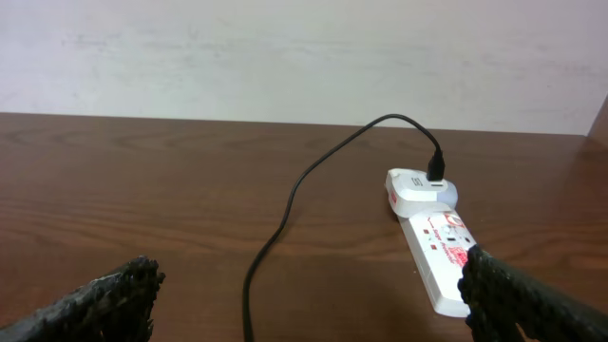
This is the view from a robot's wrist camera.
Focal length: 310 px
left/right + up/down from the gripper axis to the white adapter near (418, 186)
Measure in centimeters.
right by 12.6 and down by 8.4

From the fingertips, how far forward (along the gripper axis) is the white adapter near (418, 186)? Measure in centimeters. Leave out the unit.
22.6

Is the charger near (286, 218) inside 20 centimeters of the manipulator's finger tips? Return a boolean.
false

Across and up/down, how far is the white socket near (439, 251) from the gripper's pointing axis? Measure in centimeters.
right by 13.3 and down by 12.4

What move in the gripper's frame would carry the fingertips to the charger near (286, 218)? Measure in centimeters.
left by 1.9, down by 13.3 and forward by 23.6

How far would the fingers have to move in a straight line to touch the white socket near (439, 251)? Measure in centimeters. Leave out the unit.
24.6

